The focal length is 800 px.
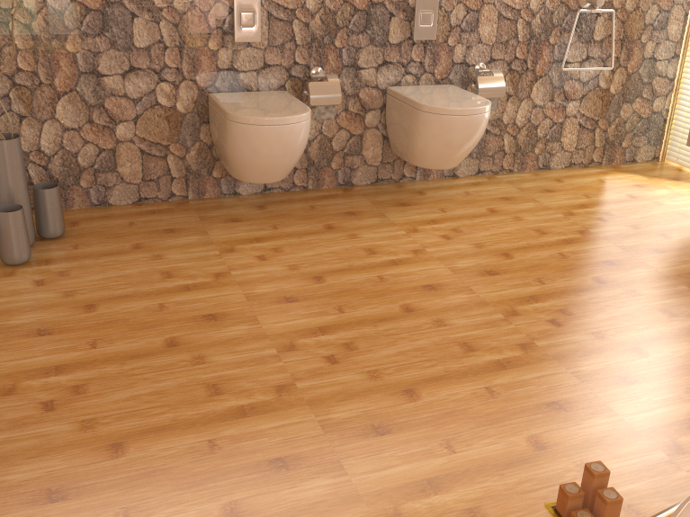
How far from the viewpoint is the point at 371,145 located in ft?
13.2

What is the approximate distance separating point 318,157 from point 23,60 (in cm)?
138

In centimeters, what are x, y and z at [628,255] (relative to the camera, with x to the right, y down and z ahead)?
(121, -1, 337)

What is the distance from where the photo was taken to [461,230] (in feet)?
11.7

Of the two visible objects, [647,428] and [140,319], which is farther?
[140,319]

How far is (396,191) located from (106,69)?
4.91 ft

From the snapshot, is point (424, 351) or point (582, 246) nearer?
point (424, 351)

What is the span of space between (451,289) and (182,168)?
1.46 metres

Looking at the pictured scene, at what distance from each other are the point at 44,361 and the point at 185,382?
0.46 m

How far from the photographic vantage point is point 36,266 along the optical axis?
3.06 meters

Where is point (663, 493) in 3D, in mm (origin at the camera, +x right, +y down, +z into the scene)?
(792, 583, 1965)

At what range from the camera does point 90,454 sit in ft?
6.67

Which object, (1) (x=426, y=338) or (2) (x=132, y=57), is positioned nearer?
(1) (x=426, y=338)

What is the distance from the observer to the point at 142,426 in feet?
7.05

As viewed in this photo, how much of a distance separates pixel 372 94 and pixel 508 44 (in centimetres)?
78

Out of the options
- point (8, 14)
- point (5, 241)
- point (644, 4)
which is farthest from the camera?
point (644, 4)

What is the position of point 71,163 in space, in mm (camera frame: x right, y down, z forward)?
(-1203, -419, 3536)

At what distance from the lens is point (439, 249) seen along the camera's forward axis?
337 centimetres

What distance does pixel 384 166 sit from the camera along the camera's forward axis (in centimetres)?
409

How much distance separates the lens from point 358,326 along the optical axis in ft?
8.89

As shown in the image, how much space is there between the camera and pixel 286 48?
368 centimetres

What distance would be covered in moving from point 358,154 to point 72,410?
2195 millimetres

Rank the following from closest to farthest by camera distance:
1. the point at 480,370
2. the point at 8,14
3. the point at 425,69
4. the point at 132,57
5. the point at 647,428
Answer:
1. the point at 647,428
2. the point at 480,370
3. the point at 8,14
4. the point at 132,57
5. the point at 425,69
